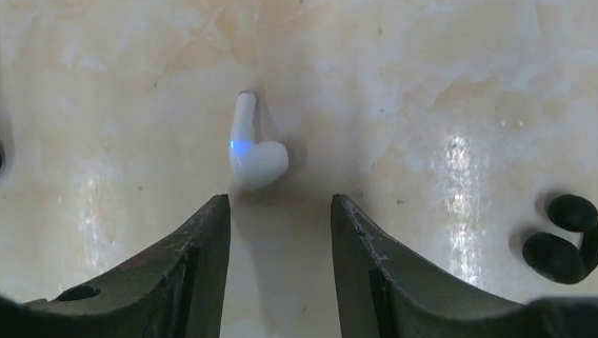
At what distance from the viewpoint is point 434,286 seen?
0.263 ft

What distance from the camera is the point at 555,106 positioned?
0.14 m

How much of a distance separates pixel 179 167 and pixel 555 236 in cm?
12.3

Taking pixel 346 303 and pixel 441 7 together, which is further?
pixel 441 7

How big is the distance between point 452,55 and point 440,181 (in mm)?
42

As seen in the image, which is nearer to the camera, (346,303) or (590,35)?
(346,303)

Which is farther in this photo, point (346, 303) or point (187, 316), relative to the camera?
point (346, 303)

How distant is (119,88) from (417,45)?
0.10 m

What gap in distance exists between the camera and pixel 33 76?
0.533 feet

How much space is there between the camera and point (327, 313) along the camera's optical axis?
15.6 cm

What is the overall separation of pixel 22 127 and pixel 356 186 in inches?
4.83

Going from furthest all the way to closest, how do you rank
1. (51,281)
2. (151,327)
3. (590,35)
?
(51,281)
(590,35)
(151,327)

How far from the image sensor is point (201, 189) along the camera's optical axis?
158mm

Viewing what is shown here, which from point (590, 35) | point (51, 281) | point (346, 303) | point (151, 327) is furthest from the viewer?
point (51, 281)

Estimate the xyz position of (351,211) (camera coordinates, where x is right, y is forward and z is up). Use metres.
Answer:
(0.015, 0.129, -0.012)

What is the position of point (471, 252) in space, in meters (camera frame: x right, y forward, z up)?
(0.056, 0.150, -0.027)

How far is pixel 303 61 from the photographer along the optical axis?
0.15 m

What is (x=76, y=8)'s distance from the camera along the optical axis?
16.0cm

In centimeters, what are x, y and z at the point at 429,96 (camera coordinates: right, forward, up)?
(4.3, 14.9, 2.4)

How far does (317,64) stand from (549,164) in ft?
0.27

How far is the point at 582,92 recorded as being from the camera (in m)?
0.14

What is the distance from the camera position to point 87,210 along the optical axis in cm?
16.3
